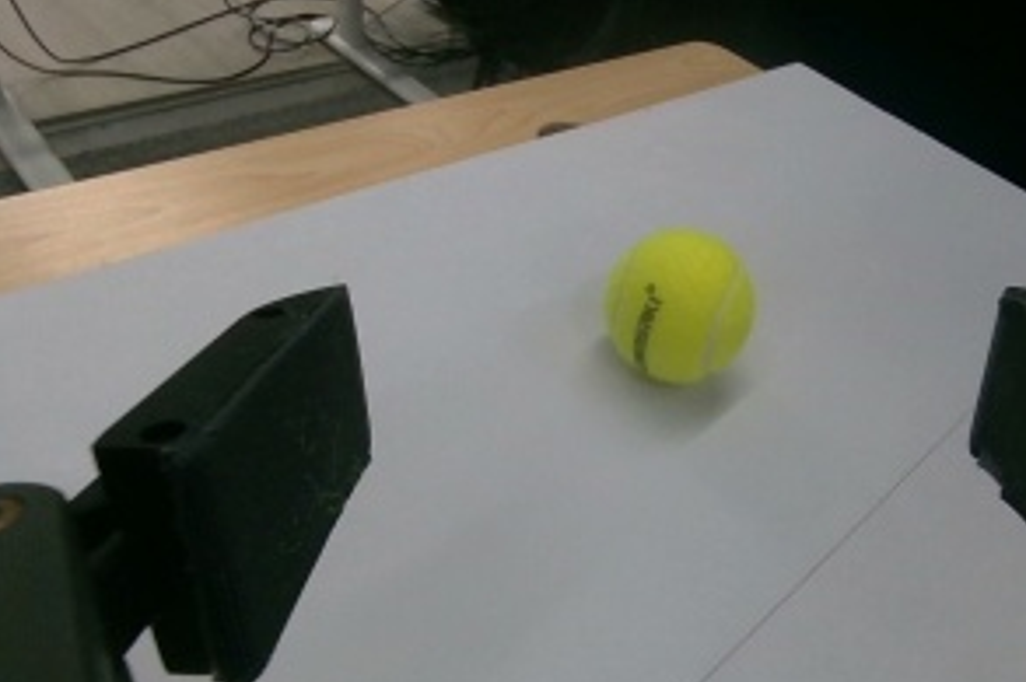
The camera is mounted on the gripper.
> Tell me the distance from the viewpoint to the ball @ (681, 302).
30.8 centimetres
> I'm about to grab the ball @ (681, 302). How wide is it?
6.4 centimetres
